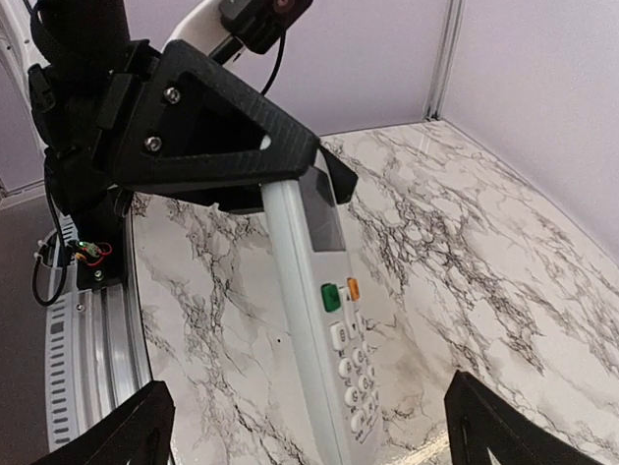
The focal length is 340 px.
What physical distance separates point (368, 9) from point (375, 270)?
0.534 metres

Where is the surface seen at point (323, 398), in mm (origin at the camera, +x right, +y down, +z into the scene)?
(5, 58, 109)

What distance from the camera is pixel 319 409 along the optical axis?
11.0 centimetres

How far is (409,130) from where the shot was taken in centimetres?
69.9

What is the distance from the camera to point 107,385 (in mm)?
274

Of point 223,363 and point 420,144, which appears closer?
point 223,363

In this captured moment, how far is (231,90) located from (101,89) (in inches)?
4.81

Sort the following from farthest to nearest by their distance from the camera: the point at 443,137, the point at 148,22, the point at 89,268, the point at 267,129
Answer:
the point at 443,137 → the point at 148,22 → the point at 89,268 → the point at 267,129

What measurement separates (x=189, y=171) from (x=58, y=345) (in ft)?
1.086

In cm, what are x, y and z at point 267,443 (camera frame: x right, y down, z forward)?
(-3.6, 18.5, 25.6)

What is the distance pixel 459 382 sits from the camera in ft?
0.294

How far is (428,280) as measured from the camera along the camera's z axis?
40.0 centimetres

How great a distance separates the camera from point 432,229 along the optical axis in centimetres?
46.7

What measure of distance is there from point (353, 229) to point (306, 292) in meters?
0.351

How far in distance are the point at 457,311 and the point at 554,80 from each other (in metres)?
0.501

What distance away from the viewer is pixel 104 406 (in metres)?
0.258

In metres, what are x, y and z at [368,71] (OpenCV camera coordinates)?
(0.133, -0.356, 0.687)

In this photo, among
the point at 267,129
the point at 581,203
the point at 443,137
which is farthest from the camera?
the point at 443,137

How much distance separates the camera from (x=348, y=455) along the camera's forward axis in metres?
0.105

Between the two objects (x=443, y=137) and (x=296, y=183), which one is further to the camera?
(x=443, y=137)

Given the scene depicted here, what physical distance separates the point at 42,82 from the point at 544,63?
0.767 meters

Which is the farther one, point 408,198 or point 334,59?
point 334,59

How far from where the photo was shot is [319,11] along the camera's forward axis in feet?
1.810
